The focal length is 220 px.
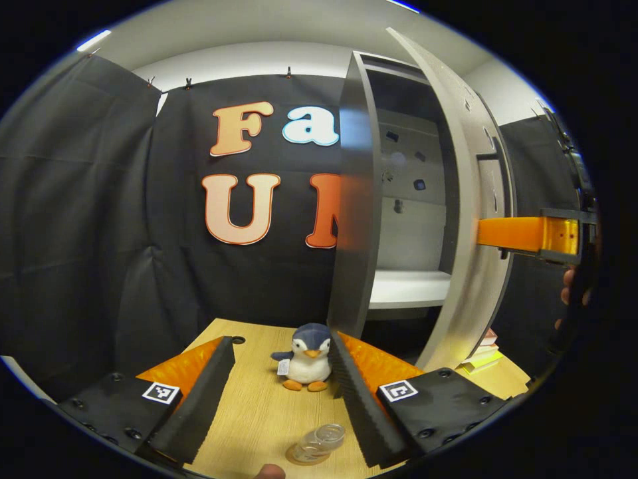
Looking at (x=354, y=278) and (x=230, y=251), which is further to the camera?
(x=230, y=251)

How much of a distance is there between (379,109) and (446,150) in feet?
0.957

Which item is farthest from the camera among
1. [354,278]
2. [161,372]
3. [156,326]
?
[156,326]

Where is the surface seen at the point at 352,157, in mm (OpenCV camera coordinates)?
(89, -227, 489)

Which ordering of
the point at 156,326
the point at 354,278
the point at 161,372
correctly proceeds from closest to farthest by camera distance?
the point at 161,372 < the point at 354,278 < the point at 156,326

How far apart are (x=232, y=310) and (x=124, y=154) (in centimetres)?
91.8

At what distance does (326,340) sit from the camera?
17.35 inches

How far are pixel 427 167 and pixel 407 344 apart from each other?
0.650m

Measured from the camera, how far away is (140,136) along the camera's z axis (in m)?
0.584

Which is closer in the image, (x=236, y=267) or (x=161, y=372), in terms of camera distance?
(x=161, y=372)

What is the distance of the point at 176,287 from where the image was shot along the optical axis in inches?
30.24

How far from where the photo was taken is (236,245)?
2.649ft

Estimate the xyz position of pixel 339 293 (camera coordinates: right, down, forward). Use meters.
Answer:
(0.059, 0.169, 0.577)

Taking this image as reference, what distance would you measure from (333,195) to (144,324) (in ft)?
3.201

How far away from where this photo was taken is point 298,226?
0.804 metres

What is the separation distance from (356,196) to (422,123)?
1.795 ft

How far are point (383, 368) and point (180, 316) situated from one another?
3.288 ft

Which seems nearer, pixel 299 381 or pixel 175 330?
pixel 299 381

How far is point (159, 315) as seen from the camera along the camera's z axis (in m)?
0.677

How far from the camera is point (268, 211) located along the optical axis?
2.595 ft

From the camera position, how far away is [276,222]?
0.798 m

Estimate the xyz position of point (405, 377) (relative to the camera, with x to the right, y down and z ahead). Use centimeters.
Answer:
(4.9, 8.0, 8.2)

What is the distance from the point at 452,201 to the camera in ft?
2.020
